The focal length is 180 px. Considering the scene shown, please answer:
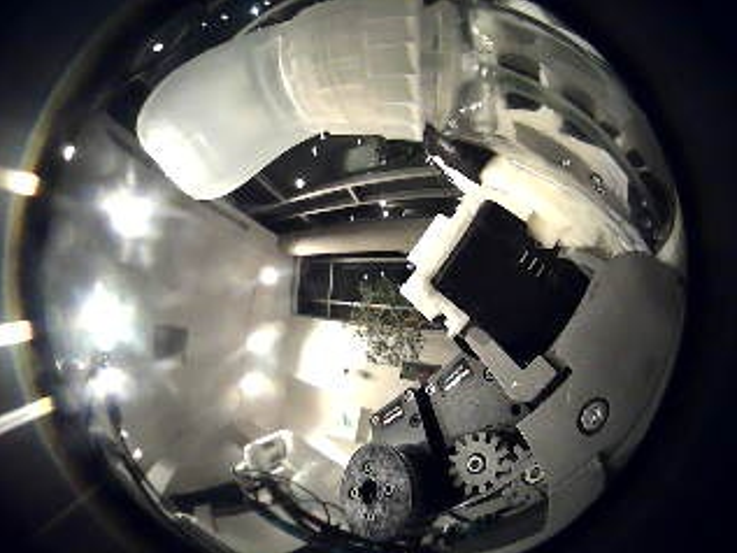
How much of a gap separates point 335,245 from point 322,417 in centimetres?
356.2

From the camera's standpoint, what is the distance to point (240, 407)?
2.36 m

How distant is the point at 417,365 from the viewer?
2.57 m

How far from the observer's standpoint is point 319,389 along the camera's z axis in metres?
3.28

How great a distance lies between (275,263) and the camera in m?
3.67

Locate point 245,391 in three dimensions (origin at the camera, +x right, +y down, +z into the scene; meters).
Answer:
(-2.398, 2.285, 2.573)

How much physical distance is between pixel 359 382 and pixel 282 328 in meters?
2.07

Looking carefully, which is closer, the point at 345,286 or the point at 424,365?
the point at 424,365

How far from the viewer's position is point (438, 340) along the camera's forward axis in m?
2.67

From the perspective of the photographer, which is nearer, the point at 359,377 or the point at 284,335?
the point at 359,377

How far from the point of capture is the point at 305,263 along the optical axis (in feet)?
13.56

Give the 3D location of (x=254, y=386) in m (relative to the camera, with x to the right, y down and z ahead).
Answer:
(-2.293, 2.265, 2.776)

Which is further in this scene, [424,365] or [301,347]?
[301,347]

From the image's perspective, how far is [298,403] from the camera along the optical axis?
128.22 inches

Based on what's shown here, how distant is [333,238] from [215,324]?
103.78 inches

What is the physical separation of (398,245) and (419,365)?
1.93 m

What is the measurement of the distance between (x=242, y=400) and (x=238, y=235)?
328.5cm

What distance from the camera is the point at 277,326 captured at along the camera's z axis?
139.98 inches

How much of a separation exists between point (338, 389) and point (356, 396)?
396mm

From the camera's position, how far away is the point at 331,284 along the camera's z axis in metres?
3.79

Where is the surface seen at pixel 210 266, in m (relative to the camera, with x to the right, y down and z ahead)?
(-2.762, -0.165, 2.381)
